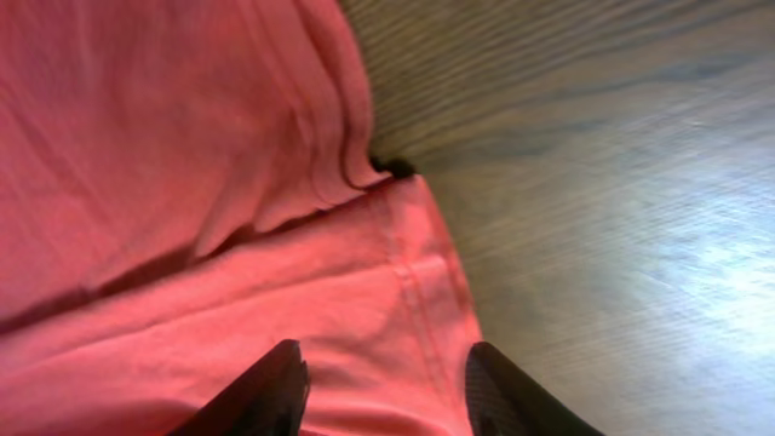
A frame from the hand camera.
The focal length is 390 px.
Should the arm shift up or down, in the image from its camera, to be aimed at the red fabric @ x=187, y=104?
[A] down
[B] up
[B] up
how far is the red fabric in front of gripper along the direction its pointing
[A] 1.7 inches
[B] 3.1 inches
[B] 3.1 inches
How far to the side of the end effector does the red fabric lie?
[A] right 2.9 inches
[B] left 2.9 inches
[B] left 2.9 inches
